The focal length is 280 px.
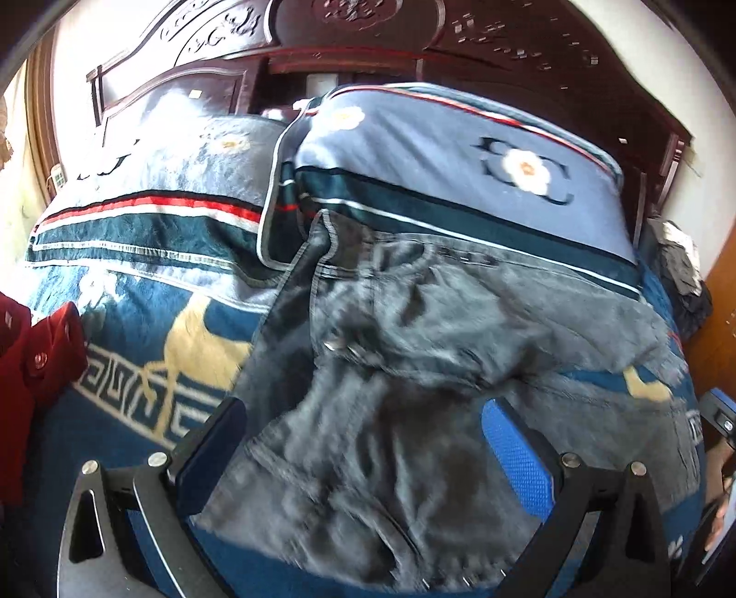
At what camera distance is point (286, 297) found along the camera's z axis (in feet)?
0.915

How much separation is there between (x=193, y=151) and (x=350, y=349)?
35.7 centimetres

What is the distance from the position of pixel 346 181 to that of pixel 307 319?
188mm

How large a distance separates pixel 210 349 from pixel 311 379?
111 millimetres

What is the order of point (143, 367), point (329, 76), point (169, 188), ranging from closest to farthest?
point (143, 367), point (169, 188), point (329, 76)

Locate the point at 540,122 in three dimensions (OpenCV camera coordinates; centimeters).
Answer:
(37.5, -40.8, 40.6)

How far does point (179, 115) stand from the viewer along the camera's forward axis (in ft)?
1.613

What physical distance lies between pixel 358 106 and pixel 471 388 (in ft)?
1.415

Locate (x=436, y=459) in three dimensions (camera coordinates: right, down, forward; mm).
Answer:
(54, 107, 185)

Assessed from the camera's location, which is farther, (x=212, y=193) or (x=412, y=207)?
(x=412, y=207)

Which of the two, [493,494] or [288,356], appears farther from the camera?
[288,356]

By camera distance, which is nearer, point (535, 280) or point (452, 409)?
point (452, 409)

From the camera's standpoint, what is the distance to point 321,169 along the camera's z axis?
0.334 meters

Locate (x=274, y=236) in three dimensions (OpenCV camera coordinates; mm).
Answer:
(-103, -91, 308)

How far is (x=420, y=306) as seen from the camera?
10.92 inches

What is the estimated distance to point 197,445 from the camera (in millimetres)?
70

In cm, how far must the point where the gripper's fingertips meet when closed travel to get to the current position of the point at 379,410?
7.3

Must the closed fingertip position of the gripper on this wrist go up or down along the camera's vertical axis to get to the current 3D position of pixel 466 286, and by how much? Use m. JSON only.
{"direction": "up", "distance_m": 0.066}

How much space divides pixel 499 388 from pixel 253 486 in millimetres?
228

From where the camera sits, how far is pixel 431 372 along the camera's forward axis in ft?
0.746

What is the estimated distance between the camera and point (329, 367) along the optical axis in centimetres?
22.2

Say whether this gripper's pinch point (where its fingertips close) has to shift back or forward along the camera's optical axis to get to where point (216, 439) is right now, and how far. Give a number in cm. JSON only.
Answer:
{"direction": "back", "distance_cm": 5.2}

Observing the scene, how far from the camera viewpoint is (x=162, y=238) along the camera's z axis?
0.295 metres

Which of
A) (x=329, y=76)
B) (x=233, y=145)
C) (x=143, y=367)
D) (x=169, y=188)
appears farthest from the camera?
(x=329, y=76)

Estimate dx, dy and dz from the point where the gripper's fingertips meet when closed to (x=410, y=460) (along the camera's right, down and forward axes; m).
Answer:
(0.033, 0.068, 0.048)

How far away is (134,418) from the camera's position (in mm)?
182

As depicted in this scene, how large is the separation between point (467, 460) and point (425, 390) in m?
0.070
